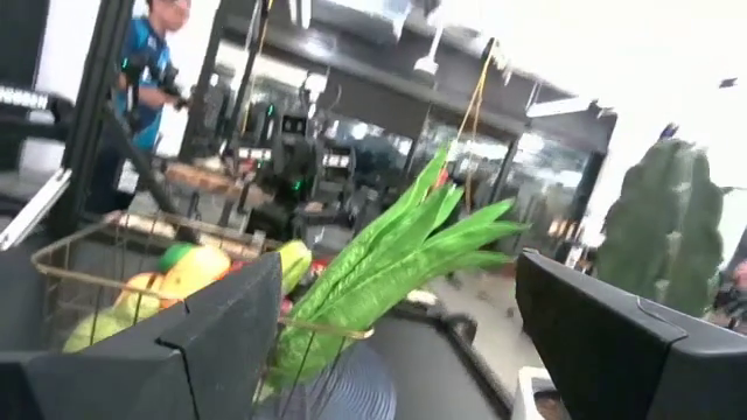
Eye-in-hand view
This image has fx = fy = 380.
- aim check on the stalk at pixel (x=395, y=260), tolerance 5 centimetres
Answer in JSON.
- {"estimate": false}
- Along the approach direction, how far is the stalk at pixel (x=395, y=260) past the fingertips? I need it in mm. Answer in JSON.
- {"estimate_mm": 180}
